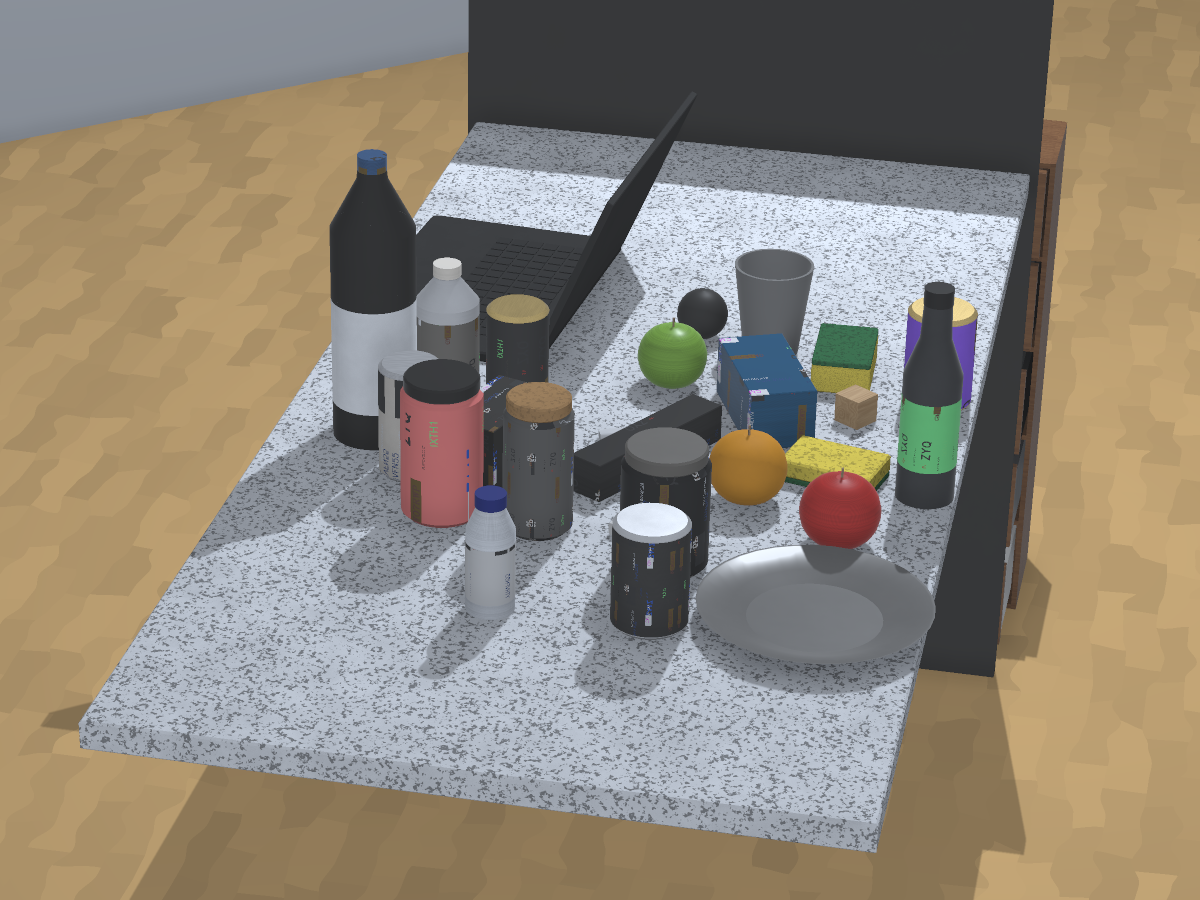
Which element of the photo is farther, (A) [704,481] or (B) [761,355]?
(B) [761,355]

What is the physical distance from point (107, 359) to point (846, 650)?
2.469 metres

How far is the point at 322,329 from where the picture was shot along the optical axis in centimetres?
535.2

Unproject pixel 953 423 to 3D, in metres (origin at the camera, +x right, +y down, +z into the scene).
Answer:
(0.352, -0.026, 3.238)

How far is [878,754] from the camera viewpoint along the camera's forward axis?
286.2 cm

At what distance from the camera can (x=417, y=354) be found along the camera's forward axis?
3.287 metres

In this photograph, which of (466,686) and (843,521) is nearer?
(466,686)

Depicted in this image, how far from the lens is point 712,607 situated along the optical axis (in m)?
3.055

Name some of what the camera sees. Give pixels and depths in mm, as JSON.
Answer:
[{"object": "bottle", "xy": [449, 315], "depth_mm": 3435}]

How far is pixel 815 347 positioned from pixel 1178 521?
145.5 centimetres

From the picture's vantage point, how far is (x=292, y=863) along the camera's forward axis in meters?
3.979

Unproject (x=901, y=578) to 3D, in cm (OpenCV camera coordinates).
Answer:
(28.9, 12.3, 310.9)

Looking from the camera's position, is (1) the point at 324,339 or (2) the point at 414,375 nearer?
(2) the point at 414,375

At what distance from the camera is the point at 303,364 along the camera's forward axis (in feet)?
17.165

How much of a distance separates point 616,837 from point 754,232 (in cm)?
77.6

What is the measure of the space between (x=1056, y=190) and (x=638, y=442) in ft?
4.611

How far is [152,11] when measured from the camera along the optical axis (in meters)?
6.112

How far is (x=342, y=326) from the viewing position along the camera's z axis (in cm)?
331.1
